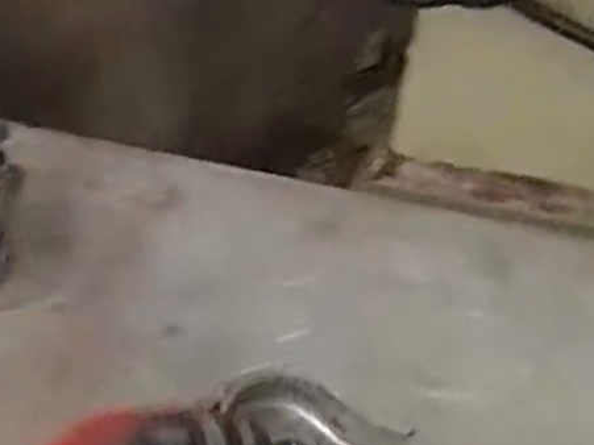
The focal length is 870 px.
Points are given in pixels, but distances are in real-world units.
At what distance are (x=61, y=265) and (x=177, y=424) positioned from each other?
30.3 centimetres

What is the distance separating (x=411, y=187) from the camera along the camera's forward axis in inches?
30.73

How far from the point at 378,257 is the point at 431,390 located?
11.4 cm

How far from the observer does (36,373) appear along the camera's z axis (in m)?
0.610

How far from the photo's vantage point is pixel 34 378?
1.998 ft

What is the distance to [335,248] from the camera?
68.9 cm

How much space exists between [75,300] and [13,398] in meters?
0.084

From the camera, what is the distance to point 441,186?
77.3cm

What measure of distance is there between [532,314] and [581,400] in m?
0.071

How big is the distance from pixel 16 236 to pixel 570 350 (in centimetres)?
42.9

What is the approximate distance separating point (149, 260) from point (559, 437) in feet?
1.053

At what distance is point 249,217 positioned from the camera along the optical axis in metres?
0.691

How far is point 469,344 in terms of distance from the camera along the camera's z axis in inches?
25.46

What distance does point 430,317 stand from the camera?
2.160 feet

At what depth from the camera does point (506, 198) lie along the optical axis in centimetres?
76.2

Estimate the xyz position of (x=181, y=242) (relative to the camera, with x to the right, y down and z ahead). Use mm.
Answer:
(-91, 16, 675)

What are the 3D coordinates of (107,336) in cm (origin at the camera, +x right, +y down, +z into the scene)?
(-13.8, 8.2, 62.4)

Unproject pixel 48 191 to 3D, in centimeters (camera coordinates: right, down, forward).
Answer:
(-21.0, -2.6, 71.9)
